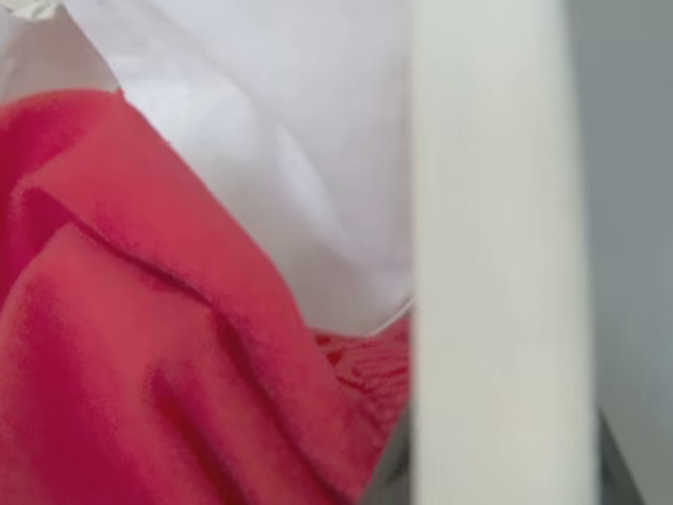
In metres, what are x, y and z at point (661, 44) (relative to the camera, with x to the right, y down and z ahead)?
(0.081, -0.052, 0.184)

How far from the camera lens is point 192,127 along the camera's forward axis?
0.574 ft

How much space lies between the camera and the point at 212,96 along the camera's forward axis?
0.571 feet

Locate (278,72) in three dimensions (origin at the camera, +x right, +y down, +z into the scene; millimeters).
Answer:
(-11, -37, 165)

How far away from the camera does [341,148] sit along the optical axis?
16.4 centimetres

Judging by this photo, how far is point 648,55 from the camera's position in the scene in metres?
0.18

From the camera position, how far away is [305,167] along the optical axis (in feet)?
0.56

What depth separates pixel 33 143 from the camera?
0.493 feet

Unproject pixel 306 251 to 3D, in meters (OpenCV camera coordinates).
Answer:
(-0.006, 0.000, 0.170)

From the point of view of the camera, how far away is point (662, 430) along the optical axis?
17.0cm

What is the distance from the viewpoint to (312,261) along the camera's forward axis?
0.17 m

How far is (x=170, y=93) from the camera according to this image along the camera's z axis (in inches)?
6.95
